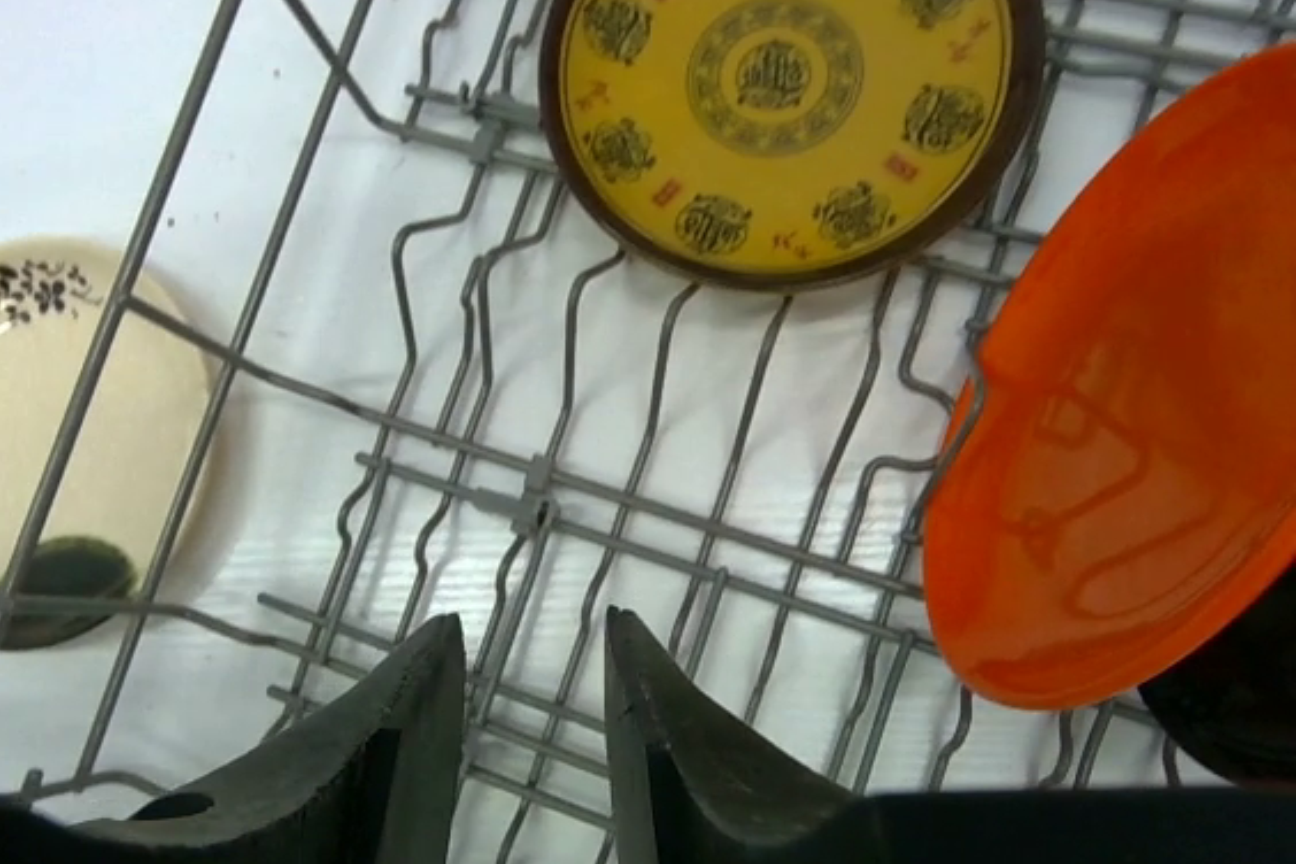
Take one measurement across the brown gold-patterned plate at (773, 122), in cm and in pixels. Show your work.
Actual size ≈ 14.4 cm
Opposite edges: (545, 122), (1028, 122)
Size in pixels = 1028 - 545 = 483 px
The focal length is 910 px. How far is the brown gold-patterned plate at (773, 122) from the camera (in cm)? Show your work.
Distance from the camera = focal length · actual size / size in pixels = 910 · 14.4 / 483 = 27.1 cm
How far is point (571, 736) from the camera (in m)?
0.292
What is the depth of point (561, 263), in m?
0.309
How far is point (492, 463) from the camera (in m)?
0.304
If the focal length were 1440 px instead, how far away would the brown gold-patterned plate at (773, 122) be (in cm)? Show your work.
Distance from the camera = focal length · actual size / size in pixels = 1440 · 14.4 / 483 = 42.9 cm
